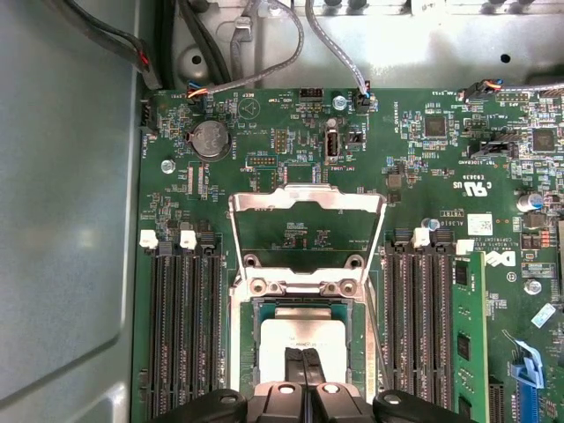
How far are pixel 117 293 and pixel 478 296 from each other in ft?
0.565

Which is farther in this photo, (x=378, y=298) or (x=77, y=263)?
(x=378, y=298)

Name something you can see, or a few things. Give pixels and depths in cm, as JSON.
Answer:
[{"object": "cpu cover", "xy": [307, 198], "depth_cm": 13.5}]

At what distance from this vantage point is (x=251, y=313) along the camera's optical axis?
0.185m

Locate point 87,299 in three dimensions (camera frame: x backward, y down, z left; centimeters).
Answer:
(-15.0, 3.6, 8.5)

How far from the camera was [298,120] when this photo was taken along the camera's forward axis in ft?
0.632

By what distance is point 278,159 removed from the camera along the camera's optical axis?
0.191 metres

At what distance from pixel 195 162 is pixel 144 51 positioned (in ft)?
0.199

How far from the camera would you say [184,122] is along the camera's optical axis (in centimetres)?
19.5

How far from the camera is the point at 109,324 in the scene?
168 millimetres

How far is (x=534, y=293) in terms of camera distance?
180mm

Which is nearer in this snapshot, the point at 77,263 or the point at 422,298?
the point at 77,263

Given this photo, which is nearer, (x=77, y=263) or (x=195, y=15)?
(x=77, y=263)

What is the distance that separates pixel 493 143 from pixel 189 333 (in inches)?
7.32

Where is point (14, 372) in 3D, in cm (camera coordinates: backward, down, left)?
(-11.0, 5.0, 8.6)

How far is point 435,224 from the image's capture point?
0.584ft

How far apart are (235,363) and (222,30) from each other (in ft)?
0.646

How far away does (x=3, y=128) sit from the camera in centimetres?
10.6
